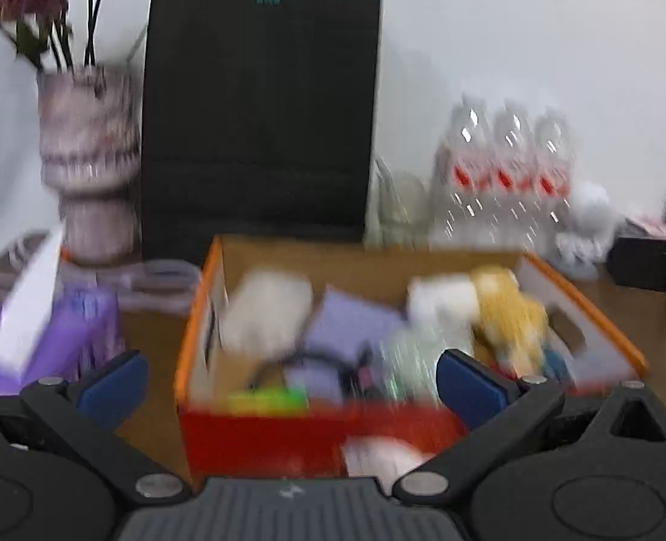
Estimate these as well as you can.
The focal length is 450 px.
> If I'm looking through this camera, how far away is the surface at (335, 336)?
Around 39.9 centimetres.
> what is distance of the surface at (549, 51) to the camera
Around 52.6 centimetres.
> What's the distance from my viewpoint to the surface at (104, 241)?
Around 50.6 centimetres.
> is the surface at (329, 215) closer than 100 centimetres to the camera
Yes.
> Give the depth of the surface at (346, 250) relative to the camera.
Around 44.2 centimetres.
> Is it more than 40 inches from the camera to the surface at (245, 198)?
No.
